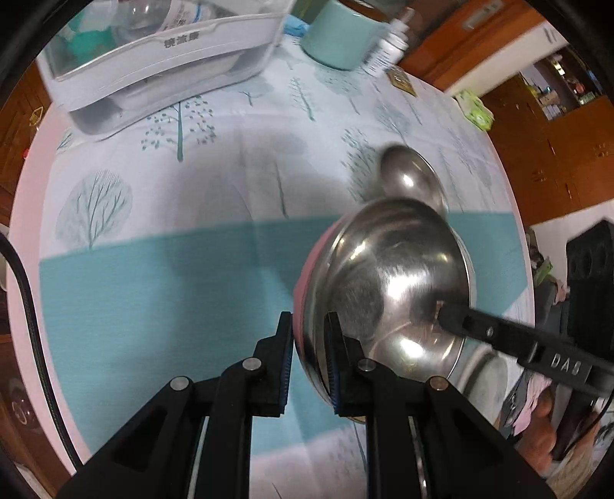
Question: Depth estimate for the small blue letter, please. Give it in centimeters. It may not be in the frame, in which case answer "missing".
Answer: missing

Question: So how far away from us is the green packet in this picture in centimeters? It may not be in the frame, in which case answer "missing".
Answer: 45.9cm.

Question: How far from the camera would you say the surface at (303, 192) is in centimeters?
Answer: 23.5cm.

Question: Distance from the surface at (465, 303) to the surface at (210, 133) in centimeters?
Answer: 27.6cm.

